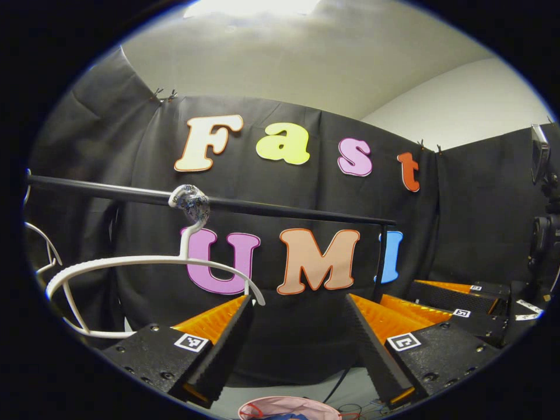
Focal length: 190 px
Along the camera's viewing axis, the black rail at pixel (275, 210) is 25 centimeters out.
Comparing how far the surface at (181, 234) and the surface at (425, 206) are from the camera, the farther is the surface at (425, 206).
The real-world distance between the surface at (167, 143) and the black rail at pixel (275, 210) is approximately 74 centimeters.
Of the pair the surface at (370, 80) and the surface at (424, 173), the one farther out is the surface at (370, 80).
Of the surface at (368, 154) and the surface at (167, 143), the one in front from the camera's view is the surface at (167, 143).
Measured in 3D, the distance from the surface at (181, 234) to the surface at (370, 80) is 192 centimeters.
